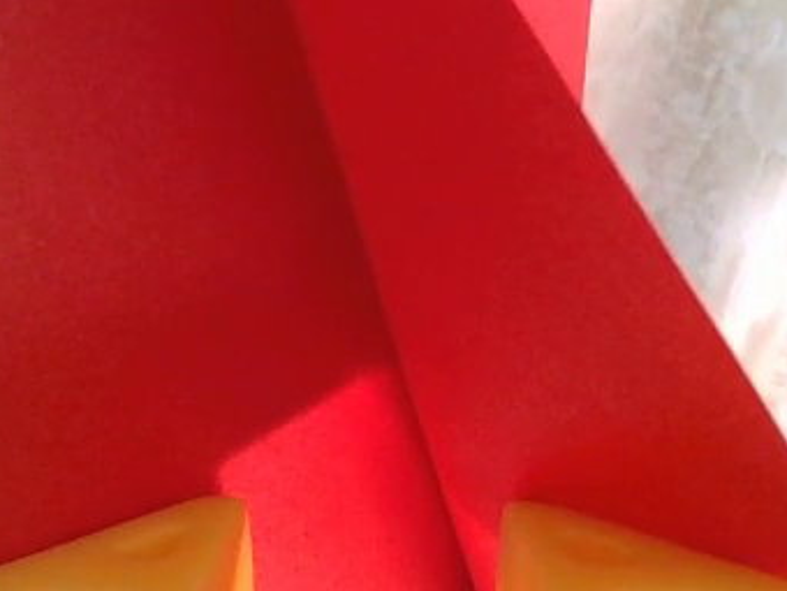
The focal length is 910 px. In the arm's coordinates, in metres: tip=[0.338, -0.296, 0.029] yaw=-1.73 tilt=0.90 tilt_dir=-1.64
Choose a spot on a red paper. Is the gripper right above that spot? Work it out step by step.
Red paper: at (107, 110)
Spot straight below the gripper: (313, 506)
Error right in the picture ≈ -0.018 m
Error up in the picture ≈ 0.048 m
Picture right, in the arm's axes = (cos(yaw), sin(yaw)) = (cos(-1.73), sin(-1.73)) = (-0.159, -0.987)
Picture up, in the arm's axes = (-sin(yaw), cos(yaw)) = (0.987, -0.159)
Move = error right × picture right + error up × picture up = -0.018 × (-0.159, -0.987) + 0.048 × (0.987, -0.159) = (0.050, 0.010) m
Goal = tip + move = (0.338, -0.296) + (0.050, 0.010) = (0.388, -0.286) m
Distance to move = √(0.050² + 0.010²) = 0.051 m
Lined up (within 0.02 m)? 0.051 ≥ 0.02, so no
